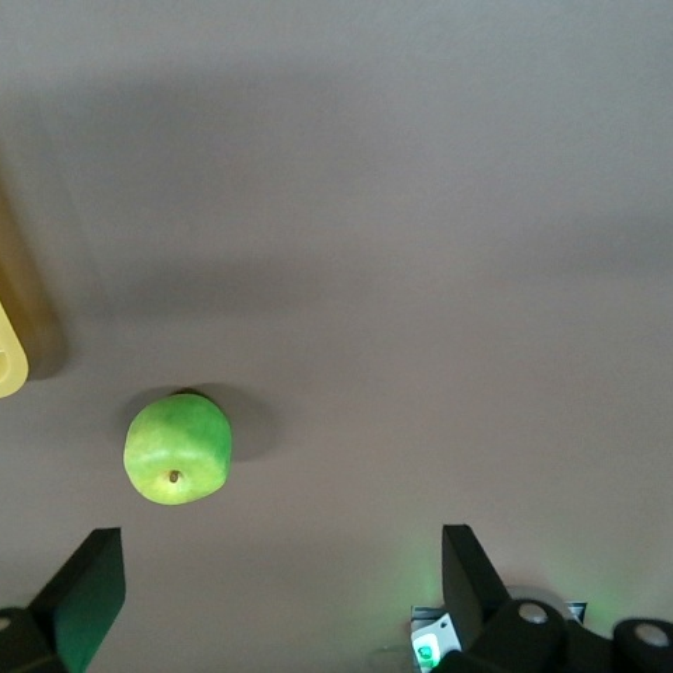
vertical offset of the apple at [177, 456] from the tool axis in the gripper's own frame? Down: 4.8 cm.
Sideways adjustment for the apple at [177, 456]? Left: 8.7 cm.
